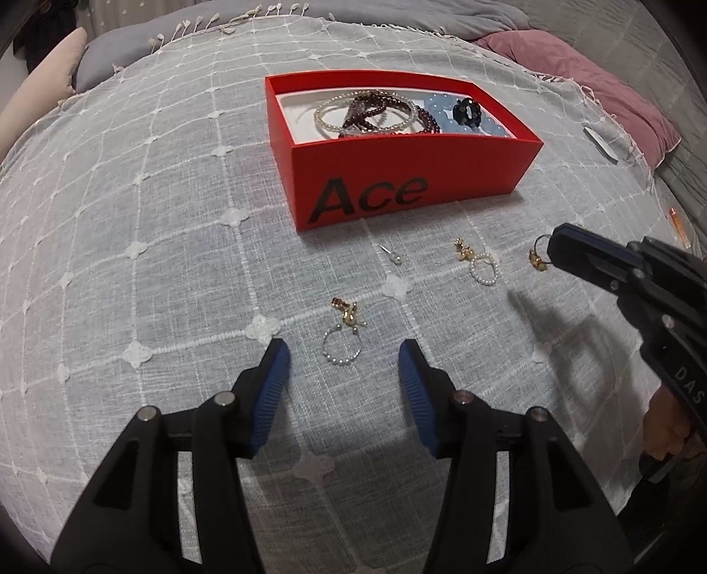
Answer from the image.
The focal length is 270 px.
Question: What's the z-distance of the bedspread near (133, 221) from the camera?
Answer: Approximately 14.5 centimetres

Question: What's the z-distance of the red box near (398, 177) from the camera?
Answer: Approximately 13.4 centimetres

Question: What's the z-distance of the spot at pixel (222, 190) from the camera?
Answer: Approximately 16.0 centimetres

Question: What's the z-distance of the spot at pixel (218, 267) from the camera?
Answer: Approximately 13.6 centimetres

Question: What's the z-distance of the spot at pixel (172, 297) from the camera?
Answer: Approximately 12.6 centimetres

